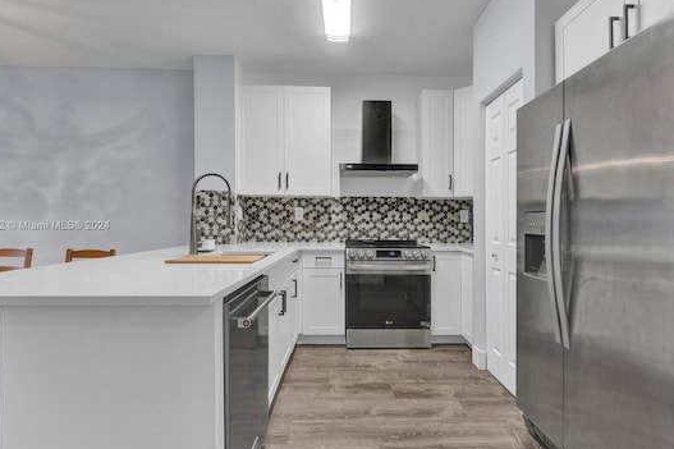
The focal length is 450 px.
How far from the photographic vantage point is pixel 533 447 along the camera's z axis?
2.17m

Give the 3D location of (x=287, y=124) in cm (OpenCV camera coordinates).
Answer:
(-48, -96, 437)

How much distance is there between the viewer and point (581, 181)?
1.60m

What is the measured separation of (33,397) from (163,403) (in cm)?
34

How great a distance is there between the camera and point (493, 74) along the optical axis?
3039 mm

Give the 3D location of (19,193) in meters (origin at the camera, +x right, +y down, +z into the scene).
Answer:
(-3.17, -0.31, 4.66)

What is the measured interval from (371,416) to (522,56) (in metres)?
2.22

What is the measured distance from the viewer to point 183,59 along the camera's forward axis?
436 centimetres

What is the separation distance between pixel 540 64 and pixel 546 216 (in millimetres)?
1095

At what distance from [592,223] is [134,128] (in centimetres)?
446

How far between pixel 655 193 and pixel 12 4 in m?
4.08

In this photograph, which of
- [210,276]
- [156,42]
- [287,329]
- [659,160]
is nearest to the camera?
[659,160]

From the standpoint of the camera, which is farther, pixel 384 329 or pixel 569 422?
pixel 384 329

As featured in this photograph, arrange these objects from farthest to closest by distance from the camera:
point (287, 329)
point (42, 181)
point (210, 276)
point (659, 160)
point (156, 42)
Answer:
point (42, 181) > point (156, 42) > point (287, 329) > point (210, 276) > point (659, 160)

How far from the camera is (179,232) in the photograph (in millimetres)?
4728

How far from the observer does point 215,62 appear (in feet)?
13.9

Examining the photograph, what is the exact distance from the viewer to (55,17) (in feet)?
11.5

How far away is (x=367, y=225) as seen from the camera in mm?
4752

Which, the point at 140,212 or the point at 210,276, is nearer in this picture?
the point at 210,276

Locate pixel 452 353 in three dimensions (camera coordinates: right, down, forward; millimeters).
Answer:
(992, 1111, 3832)

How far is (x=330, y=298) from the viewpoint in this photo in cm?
412

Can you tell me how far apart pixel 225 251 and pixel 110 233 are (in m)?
2.18

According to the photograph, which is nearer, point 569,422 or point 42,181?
point 569,422
